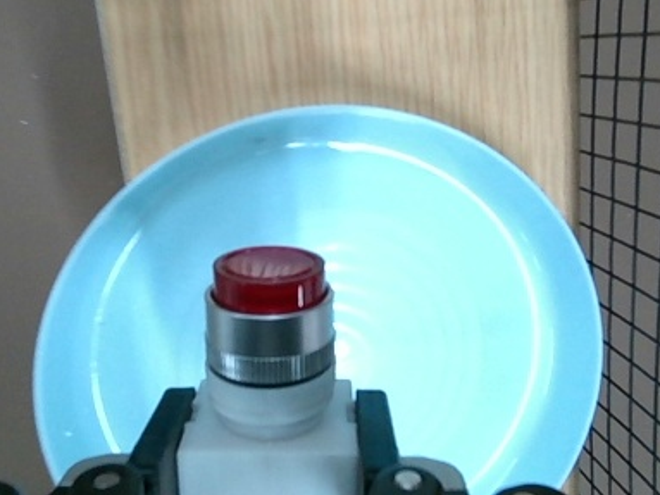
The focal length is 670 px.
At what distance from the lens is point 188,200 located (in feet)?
0.678

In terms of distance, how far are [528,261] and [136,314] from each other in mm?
132

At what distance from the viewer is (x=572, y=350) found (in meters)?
0.237

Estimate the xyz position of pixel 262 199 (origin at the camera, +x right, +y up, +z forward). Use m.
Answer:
(-0.021, 0.016, 0.212)

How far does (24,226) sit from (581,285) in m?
0.287

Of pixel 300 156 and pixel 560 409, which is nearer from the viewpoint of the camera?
pixel 300 156

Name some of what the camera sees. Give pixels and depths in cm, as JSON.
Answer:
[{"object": "red button", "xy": [267, 338], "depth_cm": 13.2}]

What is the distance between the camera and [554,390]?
0.244m

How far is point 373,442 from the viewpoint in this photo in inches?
5.44

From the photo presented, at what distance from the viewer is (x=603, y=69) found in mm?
386

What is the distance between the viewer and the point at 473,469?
252 millimetres

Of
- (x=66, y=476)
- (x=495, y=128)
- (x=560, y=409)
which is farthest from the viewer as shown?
(x=560, y=409)

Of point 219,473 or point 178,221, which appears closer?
point 219,473

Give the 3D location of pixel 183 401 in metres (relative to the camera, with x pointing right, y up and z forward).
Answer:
(-0.033, -0.035, 0.154)

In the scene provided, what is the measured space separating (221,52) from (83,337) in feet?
0.325

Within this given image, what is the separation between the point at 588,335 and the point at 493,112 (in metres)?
0.082

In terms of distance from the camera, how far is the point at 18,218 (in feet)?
1.182

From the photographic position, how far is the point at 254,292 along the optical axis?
5.20 inches
